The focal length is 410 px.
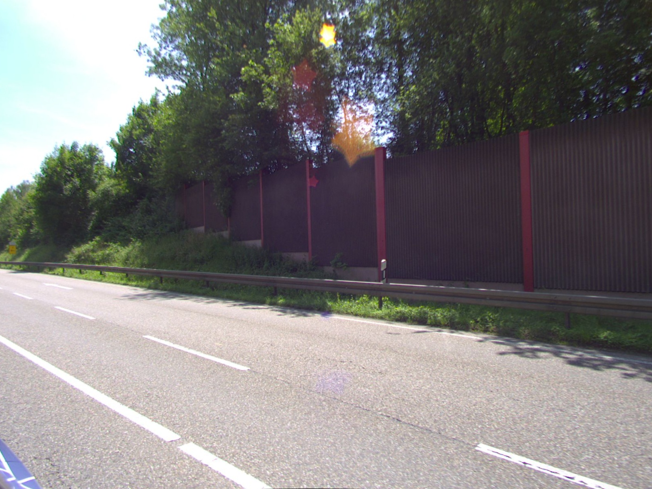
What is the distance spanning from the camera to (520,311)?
7925 millimetres

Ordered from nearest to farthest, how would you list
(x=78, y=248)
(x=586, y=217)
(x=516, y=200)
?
1. (x=586, y=217)
2. (x=516, y=200)
3. (x=78, y=248)

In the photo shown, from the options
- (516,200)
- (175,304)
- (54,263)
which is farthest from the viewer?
(54,263)

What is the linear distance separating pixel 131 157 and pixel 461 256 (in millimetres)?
36133

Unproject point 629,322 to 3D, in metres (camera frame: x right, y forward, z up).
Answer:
(5.76, 7.88, -1.44)

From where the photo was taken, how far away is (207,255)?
1998cm

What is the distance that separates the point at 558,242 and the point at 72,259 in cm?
3412

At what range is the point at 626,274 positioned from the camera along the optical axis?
8.24 metres

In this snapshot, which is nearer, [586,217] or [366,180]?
[586,217]

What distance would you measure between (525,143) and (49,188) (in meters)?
43.1

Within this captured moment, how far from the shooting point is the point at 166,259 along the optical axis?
2269 centimetres

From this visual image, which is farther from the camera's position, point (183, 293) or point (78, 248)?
point (78, 248)

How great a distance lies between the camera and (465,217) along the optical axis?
10.4 m

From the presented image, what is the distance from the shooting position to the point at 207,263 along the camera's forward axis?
780 inches

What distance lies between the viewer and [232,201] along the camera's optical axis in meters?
21.0

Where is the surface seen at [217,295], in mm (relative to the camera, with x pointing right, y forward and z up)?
(-3667, 13651, -1674)

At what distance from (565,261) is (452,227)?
105 inches

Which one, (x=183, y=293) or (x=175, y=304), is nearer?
(x=175, y=304)

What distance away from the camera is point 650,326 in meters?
6.44

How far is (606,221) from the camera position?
842cm

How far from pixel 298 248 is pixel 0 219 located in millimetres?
75757

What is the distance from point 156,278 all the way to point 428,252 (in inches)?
595

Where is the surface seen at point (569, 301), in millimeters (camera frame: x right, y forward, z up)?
(4236, 7188, -964)
